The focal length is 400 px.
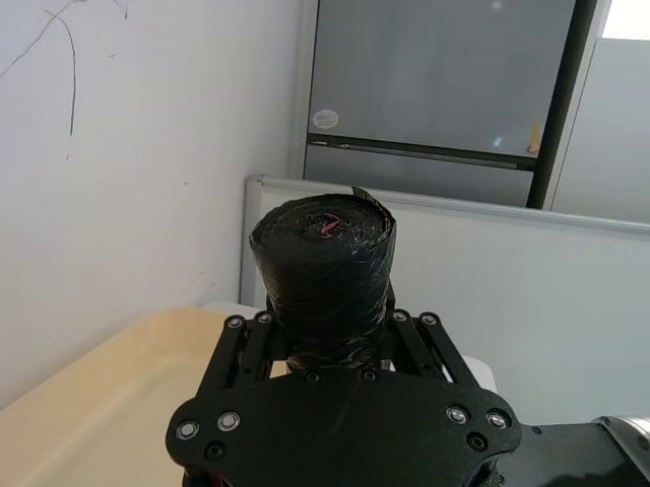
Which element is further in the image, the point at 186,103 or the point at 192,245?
the point at 192,245

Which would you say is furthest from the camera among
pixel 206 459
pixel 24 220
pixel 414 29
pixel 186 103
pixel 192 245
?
pixel 414 29

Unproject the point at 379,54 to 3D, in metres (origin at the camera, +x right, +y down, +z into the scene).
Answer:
(0.146, -0.527, 1.083)

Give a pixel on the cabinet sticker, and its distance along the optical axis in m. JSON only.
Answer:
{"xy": [326, 120], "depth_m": 1.165}

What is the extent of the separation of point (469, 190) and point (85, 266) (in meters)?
0.98

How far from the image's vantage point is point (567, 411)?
873 millimetres

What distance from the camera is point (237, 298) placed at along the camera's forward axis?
0.93m

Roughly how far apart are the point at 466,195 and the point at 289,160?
0.51 m

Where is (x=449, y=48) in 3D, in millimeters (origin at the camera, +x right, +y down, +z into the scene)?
(325, -526, 1045)

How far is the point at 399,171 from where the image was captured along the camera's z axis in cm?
116.6

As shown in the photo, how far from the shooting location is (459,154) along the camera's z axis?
3.689 feet

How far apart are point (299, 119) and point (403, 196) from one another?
1.507 feet

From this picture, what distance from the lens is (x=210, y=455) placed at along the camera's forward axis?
0.09 m

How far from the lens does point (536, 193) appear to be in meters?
1.10

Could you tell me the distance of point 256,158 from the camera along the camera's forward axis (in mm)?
896

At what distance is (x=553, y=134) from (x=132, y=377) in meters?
1.11

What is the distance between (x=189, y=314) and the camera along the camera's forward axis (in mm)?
558

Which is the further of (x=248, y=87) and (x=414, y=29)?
(x=414, y=29)
